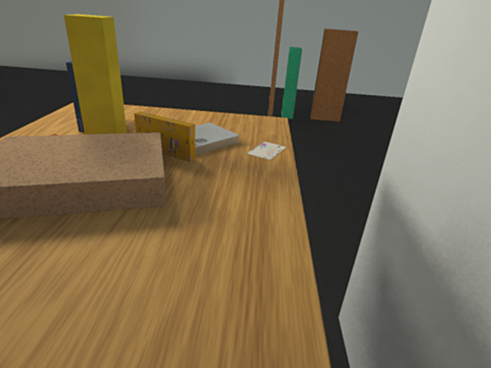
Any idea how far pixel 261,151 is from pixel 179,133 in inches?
7.2
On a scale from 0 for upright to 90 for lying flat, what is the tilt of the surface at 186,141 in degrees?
0
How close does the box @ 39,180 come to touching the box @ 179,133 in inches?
0.3
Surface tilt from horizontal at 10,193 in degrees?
90
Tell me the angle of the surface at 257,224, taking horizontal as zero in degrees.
0
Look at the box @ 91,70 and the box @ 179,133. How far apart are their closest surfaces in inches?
1.7
